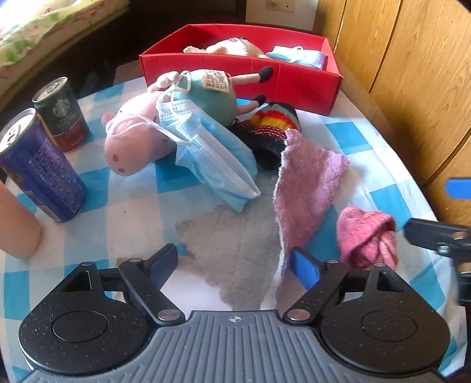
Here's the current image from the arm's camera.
If the robot pushed the pink pig plush sideways toward the blue face mask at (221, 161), would it push to the left or right, as seen by the camera? Return JSON.

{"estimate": "right"}

To slide the blue face mask away from the pink pig plush, which way should I push it, right or left, from the camera's view? Return JSON.

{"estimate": "right"}

